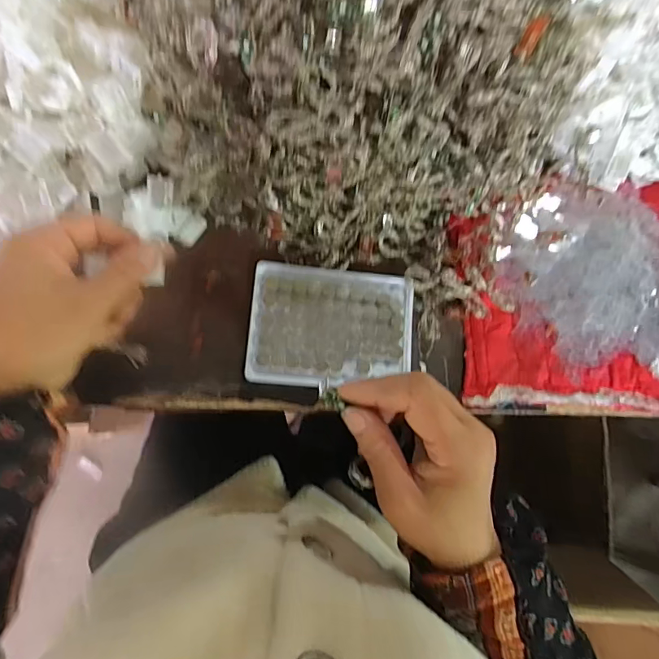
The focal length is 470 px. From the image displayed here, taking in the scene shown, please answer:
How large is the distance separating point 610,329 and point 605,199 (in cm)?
12.3

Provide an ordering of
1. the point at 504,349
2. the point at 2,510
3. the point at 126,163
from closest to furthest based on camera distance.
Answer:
the point at 2,510, the point at 126,163, the point at 504,349

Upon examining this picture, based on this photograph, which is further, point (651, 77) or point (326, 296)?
point (651, 77)

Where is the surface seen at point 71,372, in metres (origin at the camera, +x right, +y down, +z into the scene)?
(-0.151, 0.025, 0.273)

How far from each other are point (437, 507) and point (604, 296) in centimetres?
26.9

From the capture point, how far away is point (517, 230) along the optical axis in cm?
41.8

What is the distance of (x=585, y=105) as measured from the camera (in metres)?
0.417

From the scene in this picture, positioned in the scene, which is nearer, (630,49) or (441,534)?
(441,534)

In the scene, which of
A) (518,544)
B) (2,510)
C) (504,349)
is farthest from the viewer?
(504,349)

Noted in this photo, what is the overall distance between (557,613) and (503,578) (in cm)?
5.8

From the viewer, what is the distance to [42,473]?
26.6 cm

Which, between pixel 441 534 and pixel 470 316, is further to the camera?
pixel 470 316

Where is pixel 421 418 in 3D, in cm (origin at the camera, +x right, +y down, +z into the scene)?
(4.8, 4.7, 24.6)

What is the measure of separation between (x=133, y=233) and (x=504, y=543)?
0.300 meters

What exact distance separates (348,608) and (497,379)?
0.220 meters

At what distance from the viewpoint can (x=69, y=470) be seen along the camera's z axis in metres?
0.963

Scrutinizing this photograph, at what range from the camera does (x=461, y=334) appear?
0.401 metres

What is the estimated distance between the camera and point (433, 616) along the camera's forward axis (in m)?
0.269

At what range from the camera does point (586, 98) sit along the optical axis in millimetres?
416

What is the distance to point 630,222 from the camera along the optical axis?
17.02 inches

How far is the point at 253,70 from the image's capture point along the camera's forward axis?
302 millimetres

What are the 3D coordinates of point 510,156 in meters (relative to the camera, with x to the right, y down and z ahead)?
(0.140, -0.134, 0.361)

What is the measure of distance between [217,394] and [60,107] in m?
0.227
